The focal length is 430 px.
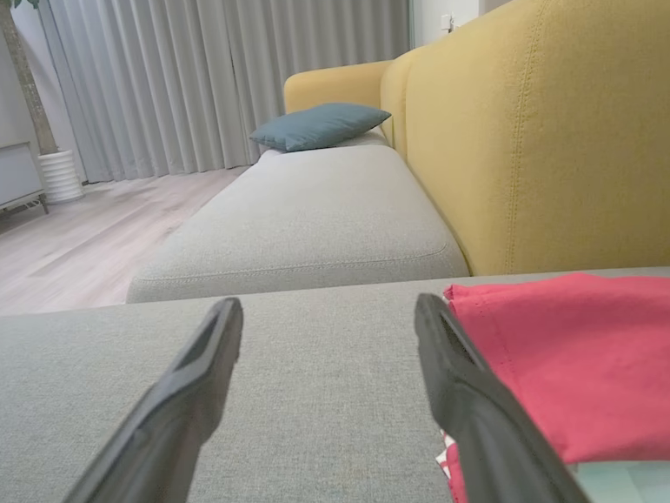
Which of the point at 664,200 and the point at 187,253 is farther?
the point at 187,253

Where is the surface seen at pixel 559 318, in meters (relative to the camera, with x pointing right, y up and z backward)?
(0.120, -0.036, -0.231)

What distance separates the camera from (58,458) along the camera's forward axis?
0.262m

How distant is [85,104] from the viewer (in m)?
3.746

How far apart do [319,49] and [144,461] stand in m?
3.860

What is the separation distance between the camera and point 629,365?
0.205 m

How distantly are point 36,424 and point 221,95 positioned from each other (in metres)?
3.755

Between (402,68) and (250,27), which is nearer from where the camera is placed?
(402,68)

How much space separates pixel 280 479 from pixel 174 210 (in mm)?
2537

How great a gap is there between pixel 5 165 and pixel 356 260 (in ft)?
9.416

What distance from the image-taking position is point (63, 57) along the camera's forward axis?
3610 mm

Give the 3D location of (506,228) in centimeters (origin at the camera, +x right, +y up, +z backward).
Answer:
(23.0, 3.1, -58.5)

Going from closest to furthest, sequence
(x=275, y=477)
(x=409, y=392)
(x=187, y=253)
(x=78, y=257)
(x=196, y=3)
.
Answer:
(x=275, y=477) < (x=409, y=392) < (x=187, y=253) < (x=78, y=257) < (x=196, y=3)

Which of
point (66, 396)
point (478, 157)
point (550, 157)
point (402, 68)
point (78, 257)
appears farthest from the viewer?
point (78, 257)

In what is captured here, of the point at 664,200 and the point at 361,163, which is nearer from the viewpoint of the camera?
the point at 664,200

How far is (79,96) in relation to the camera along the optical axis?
12.215 ft

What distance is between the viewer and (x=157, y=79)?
3642 mm

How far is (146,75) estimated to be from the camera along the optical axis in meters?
3.638

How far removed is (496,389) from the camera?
7.7 cm

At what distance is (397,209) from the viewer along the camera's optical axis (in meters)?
0.801

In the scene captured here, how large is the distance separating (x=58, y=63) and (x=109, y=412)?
14.275 ft

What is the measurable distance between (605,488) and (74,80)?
451.2 cm

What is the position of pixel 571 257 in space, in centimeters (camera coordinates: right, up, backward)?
(30.6, -0.8, -56.1)
